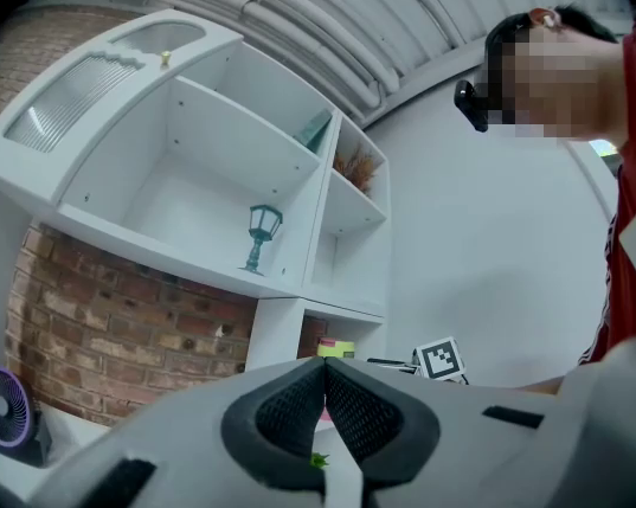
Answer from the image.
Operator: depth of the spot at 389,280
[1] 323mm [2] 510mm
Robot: 2
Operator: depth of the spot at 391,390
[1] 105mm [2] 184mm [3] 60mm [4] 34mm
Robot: 3
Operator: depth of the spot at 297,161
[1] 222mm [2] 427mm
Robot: 2
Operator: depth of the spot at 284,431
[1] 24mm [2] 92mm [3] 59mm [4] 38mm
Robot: 3
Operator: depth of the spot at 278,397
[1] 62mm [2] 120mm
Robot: 1
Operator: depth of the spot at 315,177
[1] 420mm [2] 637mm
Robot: 1
